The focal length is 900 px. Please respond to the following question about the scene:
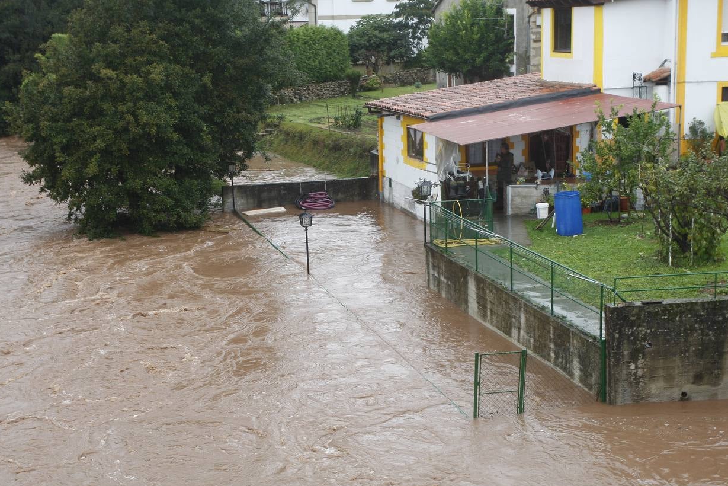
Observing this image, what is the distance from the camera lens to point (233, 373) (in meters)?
16.0

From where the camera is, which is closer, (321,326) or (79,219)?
(321,326)

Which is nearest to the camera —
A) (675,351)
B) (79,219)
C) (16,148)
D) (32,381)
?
(675,351)

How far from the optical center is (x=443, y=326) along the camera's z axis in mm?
17895

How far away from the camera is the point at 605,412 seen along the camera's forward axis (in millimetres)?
13494

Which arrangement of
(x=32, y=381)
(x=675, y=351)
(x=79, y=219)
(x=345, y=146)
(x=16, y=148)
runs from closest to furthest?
(x=675, y=351), (x=32, y=381), (x=79, y=219), (x=345, y=146), (x=16, y=148)

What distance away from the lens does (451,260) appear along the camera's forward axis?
751 inches

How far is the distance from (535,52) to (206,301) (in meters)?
20.1

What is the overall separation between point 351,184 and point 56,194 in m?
9.73

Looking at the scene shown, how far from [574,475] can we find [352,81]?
4079 cm

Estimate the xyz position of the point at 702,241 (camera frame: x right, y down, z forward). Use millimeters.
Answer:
(6131, -27, 16369)

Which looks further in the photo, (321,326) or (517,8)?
(517,8)

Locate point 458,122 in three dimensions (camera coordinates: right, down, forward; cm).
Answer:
(255, -326, 2443)

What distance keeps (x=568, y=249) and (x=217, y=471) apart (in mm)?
9403

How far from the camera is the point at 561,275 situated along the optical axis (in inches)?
589

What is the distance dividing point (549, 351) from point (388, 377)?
275cm

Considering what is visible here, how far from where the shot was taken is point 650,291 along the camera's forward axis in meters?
14.3

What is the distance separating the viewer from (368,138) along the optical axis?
1415 inches

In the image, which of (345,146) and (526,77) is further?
(345,146)

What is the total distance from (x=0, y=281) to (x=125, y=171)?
5217 millimetres

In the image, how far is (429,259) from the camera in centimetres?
2028

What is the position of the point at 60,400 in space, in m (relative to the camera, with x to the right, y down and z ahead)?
(-5.05, 2.62, 15.05)

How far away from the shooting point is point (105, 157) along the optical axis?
2586 cm
